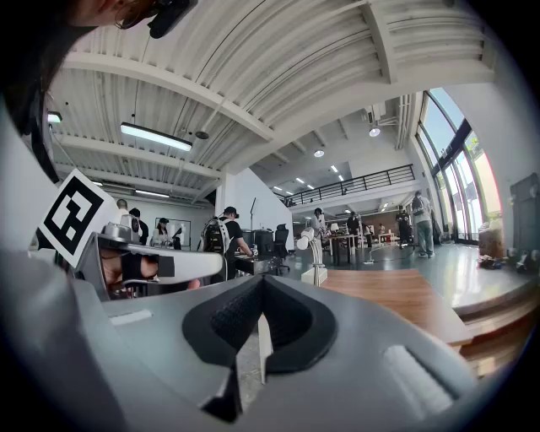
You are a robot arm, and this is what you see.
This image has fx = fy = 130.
Which is nearer to us in this shot, the spot at (278,236) or the spot at (165,136)?
(A) the spot at (278,236)
(B) the spot at (165,136)
B
Give me the depth of the spot at (359,148).
(A) 10.07 m
(B) 5.70 m
(C) 17.77 m
B
Please tell me the depth of the spot at (258,141) as seen from the camera.
(A) 7.41 m
(B) 4.08 m
(C) 2.25 m
C
Which sits closer to the camera, the spot at (228,143) or the spot at (253,110), in this frame?
(A) the spot at (228,143)
(B) the spot at (253,110)
B
Say how far the spot at (359,148) is from the spot at (253,110).
(A) 6.91 m
(B) 9.80 m
(C) 13.90 m
(D) 4.87 m
A
Estimate the camera's range to the spot at (151,176).
(A) 3.21 m
(B) 0.39 m
(C) 1.59 m
(D) 0.78 m
A
